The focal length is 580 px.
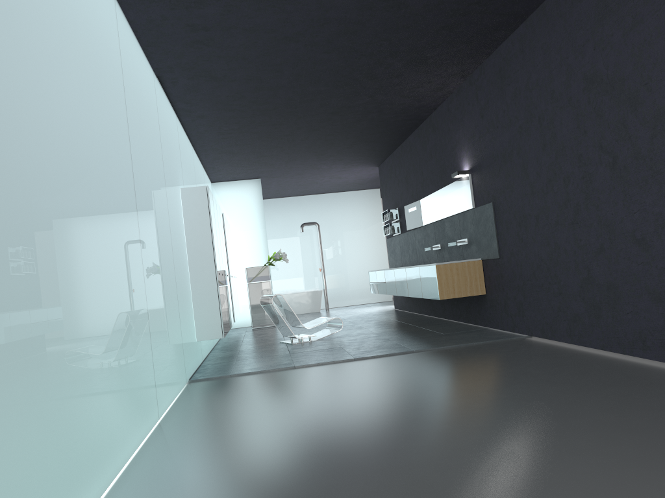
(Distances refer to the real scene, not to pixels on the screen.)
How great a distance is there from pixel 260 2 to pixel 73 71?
254 cm

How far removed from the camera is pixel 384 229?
14.3 m

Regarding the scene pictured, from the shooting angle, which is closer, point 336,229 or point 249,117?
point 249,117

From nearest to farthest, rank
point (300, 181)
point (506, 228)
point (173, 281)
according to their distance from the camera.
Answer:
point (173, 281), point (506, 228), point (300, 181)

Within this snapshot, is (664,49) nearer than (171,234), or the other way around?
(664,49)

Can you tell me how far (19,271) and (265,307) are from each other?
24.7 ft

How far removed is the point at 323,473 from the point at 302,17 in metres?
4.65

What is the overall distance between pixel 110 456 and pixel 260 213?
11615mm

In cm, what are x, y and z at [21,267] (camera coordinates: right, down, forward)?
(-135, 3, 250)

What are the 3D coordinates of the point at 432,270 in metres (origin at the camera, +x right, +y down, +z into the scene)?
(1.54, 0.13, 8.92)

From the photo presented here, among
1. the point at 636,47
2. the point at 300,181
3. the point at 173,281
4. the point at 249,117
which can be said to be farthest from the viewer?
the point at 300,181

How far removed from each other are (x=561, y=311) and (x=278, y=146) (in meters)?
6.85

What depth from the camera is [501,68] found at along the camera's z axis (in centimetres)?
746

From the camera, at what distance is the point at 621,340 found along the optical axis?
18.3ft

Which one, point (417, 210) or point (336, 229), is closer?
point (417, 210)

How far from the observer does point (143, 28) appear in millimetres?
5840

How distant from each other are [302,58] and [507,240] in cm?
362

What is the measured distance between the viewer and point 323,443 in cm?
382

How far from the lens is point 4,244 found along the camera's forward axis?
2359mm

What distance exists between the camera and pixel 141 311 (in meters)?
4.82

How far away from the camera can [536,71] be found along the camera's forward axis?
6.60m

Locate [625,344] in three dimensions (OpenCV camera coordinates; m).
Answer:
(2.80, 0.80, 5.51)

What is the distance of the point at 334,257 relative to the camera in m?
18.9
